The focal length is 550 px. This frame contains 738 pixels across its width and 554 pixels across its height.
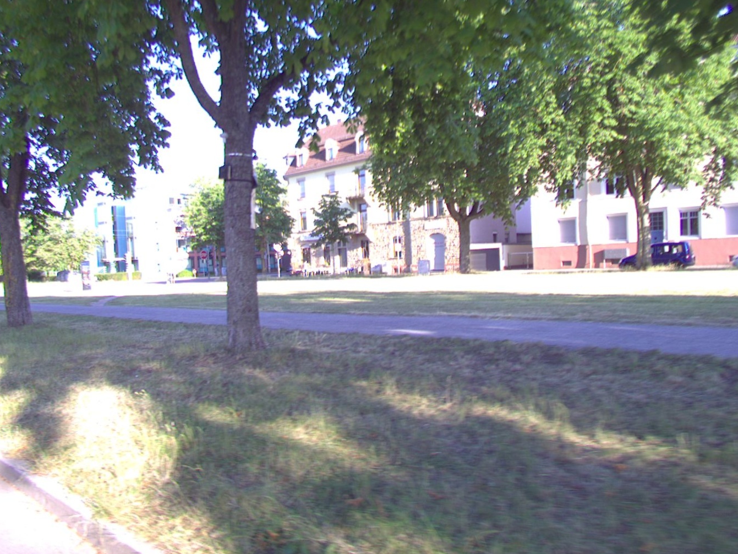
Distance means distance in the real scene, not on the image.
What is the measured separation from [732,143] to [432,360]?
75.3ft

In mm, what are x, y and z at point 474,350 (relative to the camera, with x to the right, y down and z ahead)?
(1338, 912, 7007)

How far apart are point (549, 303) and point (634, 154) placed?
1260 cm

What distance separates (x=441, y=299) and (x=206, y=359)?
36.4 ft

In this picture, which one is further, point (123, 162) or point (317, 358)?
point (123, 162)

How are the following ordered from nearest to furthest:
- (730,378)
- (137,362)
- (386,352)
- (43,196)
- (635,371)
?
(730,378) → (635,371) → (386,352) → (137,362) → (43,196)

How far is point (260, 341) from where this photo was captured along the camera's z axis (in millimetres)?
7502

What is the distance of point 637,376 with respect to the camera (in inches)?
213

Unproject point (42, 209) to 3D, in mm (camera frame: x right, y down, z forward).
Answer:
(-10211, -2049, 16936)

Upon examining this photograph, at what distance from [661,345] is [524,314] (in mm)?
4908

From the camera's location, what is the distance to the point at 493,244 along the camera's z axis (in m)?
53.3

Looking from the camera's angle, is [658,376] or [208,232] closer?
[658,376]

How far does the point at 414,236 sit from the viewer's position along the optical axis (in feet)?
170

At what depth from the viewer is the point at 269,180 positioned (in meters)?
46.5

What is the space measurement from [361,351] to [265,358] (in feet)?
4.26

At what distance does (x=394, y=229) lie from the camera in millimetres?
53488

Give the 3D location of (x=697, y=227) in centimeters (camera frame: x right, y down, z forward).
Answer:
(2426, -359, 4123)

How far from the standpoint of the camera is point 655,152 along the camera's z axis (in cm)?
2594

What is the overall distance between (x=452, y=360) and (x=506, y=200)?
27.3m

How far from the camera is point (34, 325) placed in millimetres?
13545

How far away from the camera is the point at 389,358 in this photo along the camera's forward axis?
276 inches

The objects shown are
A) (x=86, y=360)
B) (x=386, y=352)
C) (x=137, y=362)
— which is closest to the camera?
(x=386, y=352)

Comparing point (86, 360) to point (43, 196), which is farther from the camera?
point (43, 196)
